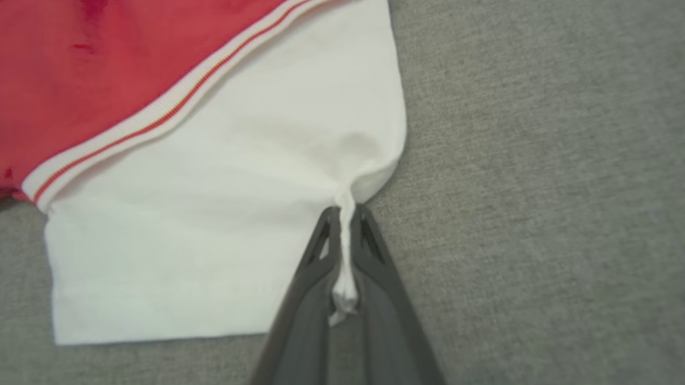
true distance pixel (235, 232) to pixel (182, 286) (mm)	23
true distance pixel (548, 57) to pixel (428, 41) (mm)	40
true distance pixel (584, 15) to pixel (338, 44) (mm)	85
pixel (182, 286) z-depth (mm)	101
